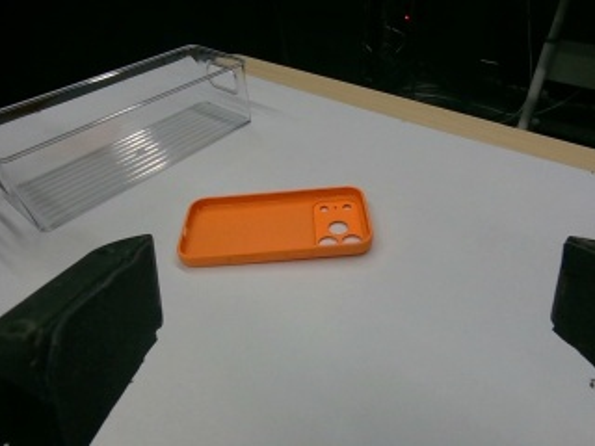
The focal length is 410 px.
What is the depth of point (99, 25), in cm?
98.8
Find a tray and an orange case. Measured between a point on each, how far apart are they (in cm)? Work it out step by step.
Tray: pixel (75, 144), depth ≈ 34.2 cm
Orange case: pixel (290, 225), depth ≈ 34.0 cm
Difference across the image ≈ 19.7 cm
Depth difference = 34.2 - 34.0 = 0.2 cm
Distance = sqrt(difference across the image^2 + depth difference^2) = sqrt(19.7^2 + 0.2^2) = 19.7 cm
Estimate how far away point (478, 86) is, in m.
1.879
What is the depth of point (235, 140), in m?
0.452
